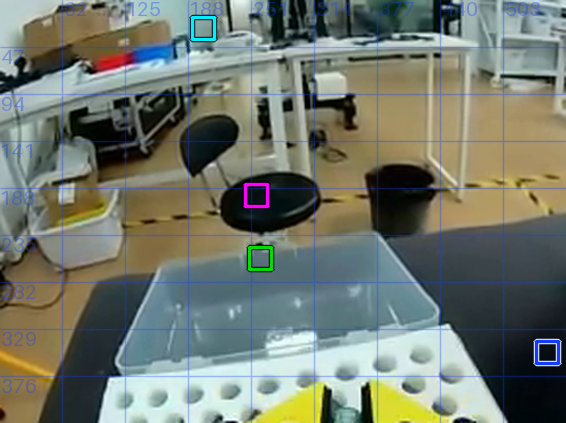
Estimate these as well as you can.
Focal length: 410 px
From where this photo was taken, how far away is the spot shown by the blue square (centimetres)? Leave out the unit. 19
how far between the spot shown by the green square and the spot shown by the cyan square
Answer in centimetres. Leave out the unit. 562
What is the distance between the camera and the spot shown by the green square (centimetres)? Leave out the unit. 24
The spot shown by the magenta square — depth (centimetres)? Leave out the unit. 130
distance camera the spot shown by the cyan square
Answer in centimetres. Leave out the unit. 516
